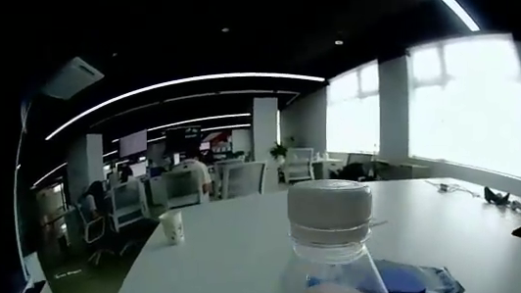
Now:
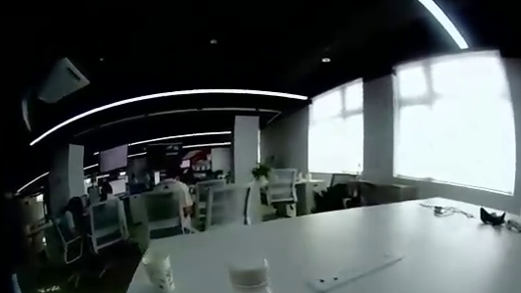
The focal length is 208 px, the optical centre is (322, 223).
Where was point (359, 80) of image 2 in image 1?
[375, 62]
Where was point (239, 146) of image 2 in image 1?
[258, 127]
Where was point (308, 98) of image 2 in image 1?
[326, 79]
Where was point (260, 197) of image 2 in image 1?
[277, 176]
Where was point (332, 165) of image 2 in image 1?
[350, 145]
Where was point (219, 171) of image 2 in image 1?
[240, 152]
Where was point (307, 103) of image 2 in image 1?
[324, 84]
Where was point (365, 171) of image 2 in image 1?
[382, 152]
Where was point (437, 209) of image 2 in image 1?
[443, 186]
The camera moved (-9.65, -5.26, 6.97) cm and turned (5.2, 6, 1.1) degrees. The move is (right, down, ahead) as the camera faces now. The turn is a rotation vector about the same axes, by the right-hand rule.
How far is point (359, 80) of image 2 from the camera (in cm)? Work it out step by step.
In image 1: (375, 62)
Lens distortion: too large to triangulate
Depth by eye ~ 301.1 cm
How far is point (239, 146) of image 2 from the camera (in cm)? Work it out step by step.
In image 1: (258, 127)
Lens distortion: too large to triangulate
Depth by eye ~ 496.8 cm
